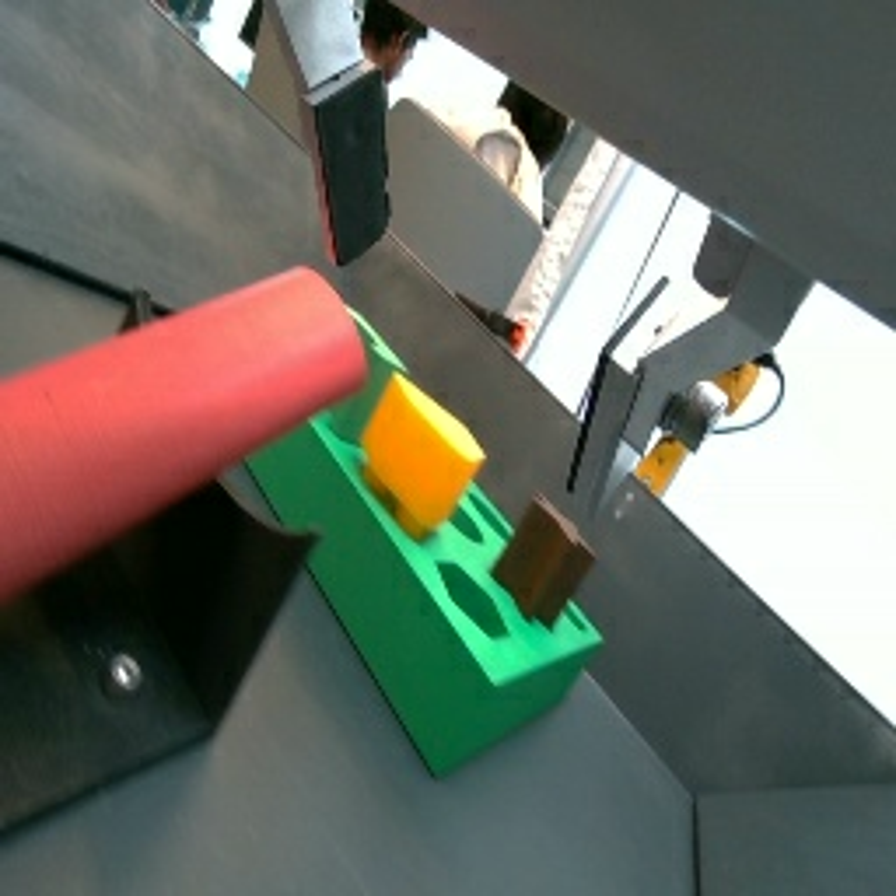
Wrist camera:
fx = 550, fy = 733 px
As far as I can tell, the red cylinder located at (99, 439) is 6.4 inches from the camera.
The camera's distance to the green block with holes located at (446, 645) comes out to 11.0 inches.
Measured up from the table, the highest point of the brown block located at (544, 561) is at 3.9 inches.
